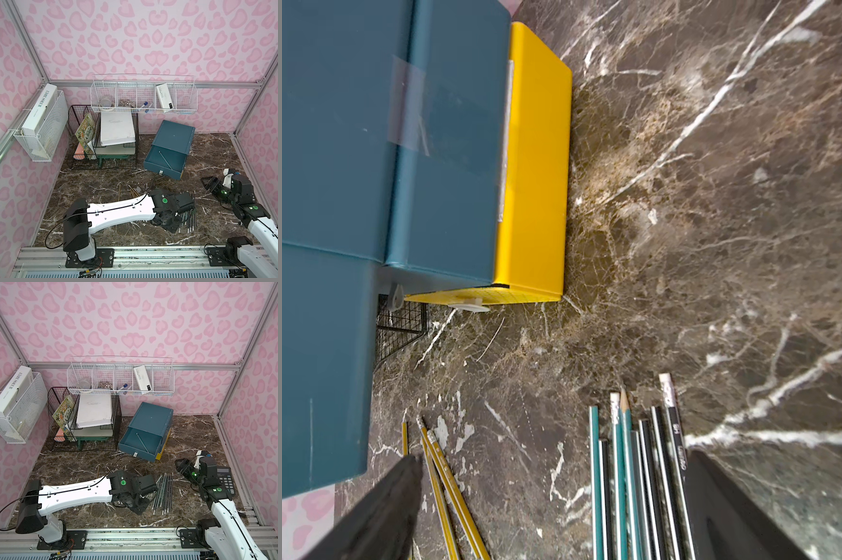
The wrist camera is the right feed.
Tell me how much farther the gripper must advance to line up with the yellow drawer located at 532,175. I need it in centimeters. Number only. 20.8
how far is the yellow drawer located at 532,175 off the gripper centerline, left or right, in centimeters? 1.3 left
